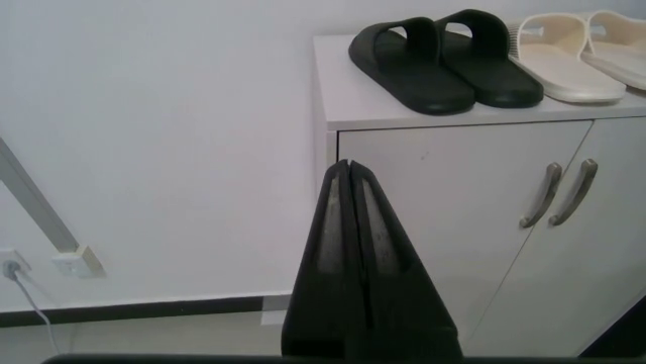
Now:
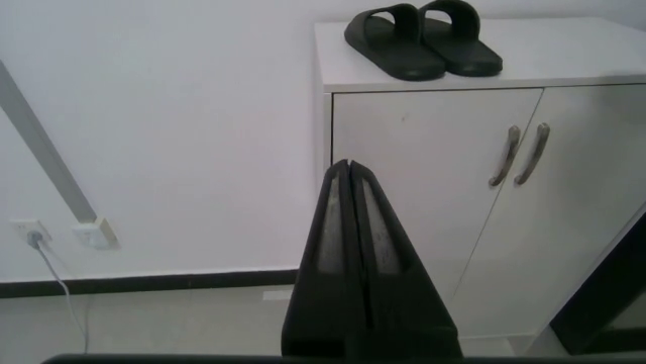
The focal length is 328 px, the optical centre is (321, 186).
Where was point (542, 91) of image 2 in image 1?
[591, 124]
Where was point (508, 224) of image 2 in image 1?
[537, 267]
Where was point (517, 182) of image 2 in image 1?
[552, 223]
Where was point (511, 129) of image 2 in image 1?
[550, 167]
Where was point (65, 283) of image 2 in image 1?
[44, 313]
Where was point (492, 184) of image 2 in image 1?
[523, 225]
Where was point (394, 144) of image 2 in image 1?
[410, 186]
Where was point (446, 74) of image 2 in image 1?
[475, 105]
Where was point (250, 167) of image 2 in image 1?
[245, 191]
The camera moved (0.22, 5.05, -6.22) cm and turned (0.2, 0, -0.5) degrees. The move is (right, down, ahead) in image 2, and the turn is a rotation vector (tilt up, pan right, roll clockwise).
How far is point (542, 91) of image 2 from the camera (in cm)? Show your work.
Same point in image 1: (591, 124)
Lens distortion: small
With the camera's turn undone = (591, 124) rotated by (-0.2, 0, 0.5) degrees = (591, 128)
Parallax in x = 591 - 542 = 49 px
Pixels from centre = 591 - 321 = 270 px
Depth = (focal length * move right - pixels from centre * move ahead) / parallax = (328 * 0.22 - 270 * (-6.22)) / 49 = (72.16 - (-1679.4)) / 49 = 1751.56 / 49 = 35.7 cm
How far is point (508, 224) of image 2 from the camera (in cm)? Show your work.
Same point in image 1: (537, 267)
Lens distortion: small
With the camera's turn undone = (537, 267) rotated by (-0.2, 0, 0.5) degrees = (536, 270)
Parallax in y = 270 - 224 = 46 px
Pixels from centre = 270 - 186 = 84 px
Depth = (focal length * move down - pixels from centre * move ahead) / parallax = (328 * 5.05 - 84 * (-6.22)) / 46 = (1656.4 - (-522.48)) / 46 = 2178.88 / 46 = 47.4 cm
